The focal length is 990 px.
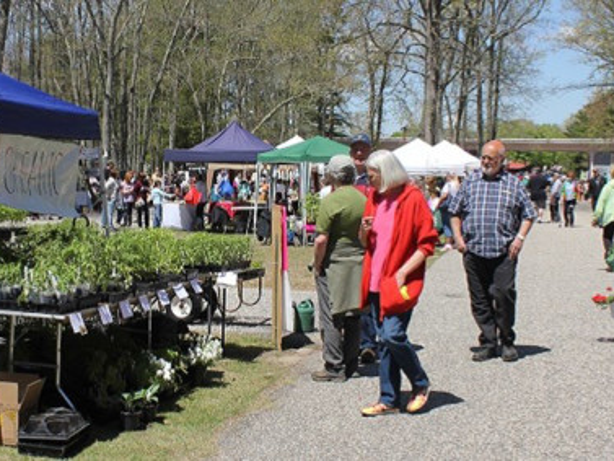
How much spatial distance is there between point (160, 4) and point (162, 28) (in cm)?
356

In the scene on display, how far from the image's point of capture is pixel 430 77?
3022 cm

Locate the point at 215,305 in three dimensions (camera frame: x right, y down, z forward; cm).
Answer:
(-86, 70, 923)

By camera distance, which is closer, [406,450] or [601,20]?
[406,450]

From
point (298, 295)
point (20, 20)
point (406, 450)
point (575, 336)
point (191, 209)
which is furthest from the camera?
point (20, 20)

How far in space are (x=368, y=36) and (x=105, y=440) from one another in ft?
87.1

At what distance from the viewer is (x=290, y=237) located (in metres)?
21.1

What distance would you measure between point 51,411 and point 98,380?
494mm

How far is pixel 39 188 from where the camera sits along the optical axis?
6.86 metres

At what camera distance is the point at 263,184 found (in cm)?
2798

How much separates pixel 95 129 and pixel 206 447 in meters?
2.99

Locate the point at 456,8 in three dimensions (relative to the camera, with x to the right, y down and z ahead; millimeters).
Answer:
(4808, -7163, 32523)

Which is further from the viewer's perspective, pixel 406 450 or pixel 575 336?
pixel 575 336

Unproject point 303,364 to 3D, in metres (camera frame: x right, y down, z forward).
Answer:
(-0.03, 1.09, 8.12)

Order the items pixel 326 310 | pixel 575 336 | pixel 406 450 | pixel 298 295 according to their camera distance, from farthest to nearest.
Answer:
pixel 298 295, pixel 575 336, pixel 326 310, pixel 406 450

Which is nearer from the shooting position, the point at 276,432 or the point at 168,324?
the point at 276,432

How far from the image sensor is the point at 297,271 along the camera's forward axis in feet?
50.8

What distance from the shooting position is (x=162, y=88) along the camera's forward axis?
6008 cm

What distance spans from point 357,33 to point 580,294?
2057cm

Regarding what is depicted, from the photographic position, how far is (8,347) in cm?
595

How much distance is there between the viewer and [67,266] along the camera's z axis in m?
5.70

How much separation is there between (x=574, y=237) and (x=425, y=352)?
16.9 meters

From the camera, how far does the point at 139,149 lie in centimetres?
5142
